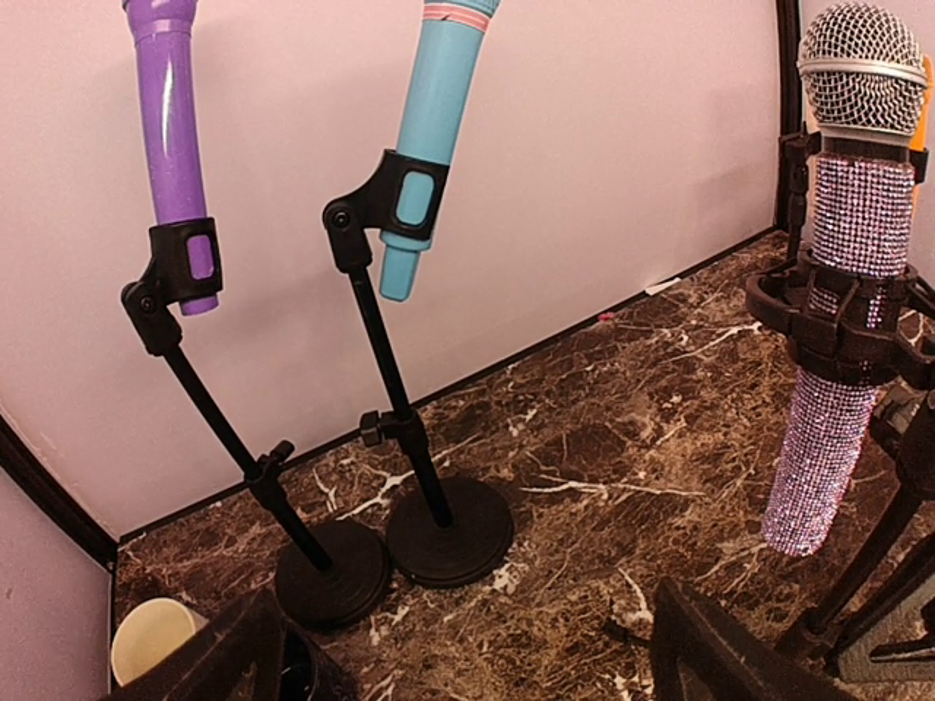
Q: gripper has to go left to reach the tripod stand at [332, 570]?
A: yep
Q: From the wrist camera view, is the glittery microphone at [871, 186] on the gripper's left side?
A: nope
Q: in the cam frame, jaws up or down toward the glittery microphone at [871, 186]
A: up
